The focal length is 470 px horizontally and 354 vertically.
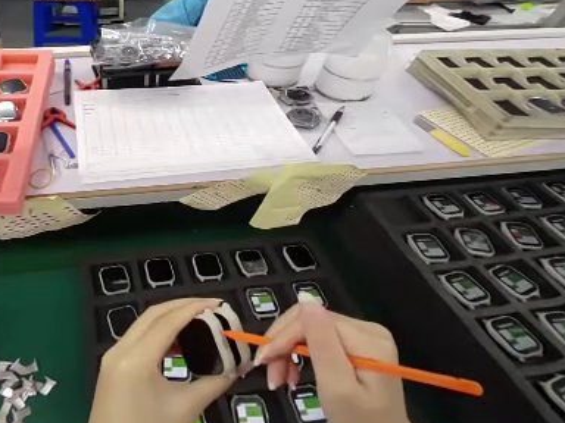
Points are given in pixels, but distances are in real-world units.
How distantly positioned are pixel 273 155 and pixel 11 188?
12.74 inches

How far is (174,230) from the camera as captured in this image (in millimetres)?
766

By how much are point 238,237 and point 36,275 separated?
31.1 cm

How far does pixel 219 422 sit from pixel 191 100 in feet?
1.68

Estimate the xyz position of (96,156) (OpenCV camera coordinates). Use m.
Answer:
(-0.227, -0.081, 0.557)

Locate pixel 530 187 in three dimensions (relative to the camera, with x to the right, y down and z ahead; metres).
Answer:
(0.366, -0.062, 0.856)

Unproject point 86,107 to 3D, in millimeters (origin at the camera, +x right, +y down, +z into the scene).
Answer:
(-273, -184, 613)

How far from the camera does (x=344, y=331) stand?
0.32 meters

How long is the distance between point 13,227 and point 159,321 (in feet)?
1.11

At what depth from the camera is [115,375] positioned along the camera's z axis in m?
0.33

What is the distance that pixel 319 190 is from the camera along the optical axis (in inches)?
26.43

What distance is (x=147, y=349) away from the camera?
0.33 meters

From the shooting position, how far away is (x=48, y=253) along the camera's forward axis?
2.264 feet

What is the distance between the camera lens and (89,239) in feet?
2.33

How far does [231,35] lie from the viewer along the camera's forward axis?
0.27m

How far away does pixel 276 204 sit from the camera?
26.48 inches
